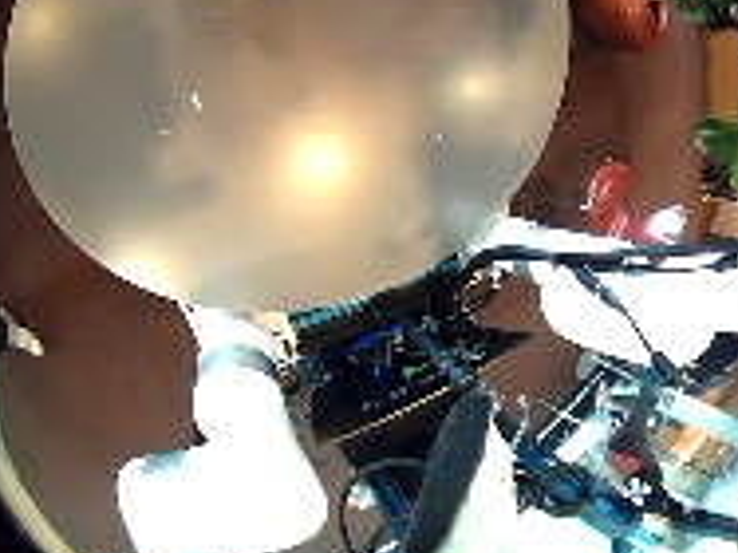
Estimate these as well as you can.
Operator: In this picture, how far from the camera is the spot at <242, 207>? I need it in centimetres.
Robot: 32.3 cm
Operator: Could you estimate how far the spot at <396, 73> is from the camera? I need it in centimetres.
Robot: 31.2 cm
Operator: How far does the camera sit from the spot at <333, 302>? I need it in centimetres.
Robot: 40.7 cm
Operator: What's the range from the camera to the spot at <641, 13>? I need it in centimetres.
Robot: 69.6 cm
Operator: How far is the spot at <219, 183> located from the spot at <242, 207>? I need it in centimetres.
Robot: 3.6 cm
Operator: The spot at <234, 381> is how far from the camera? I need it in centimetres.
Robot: 28.3 cm
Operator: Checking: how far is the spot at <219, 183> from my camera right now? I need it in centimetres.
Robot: 30.5 cm
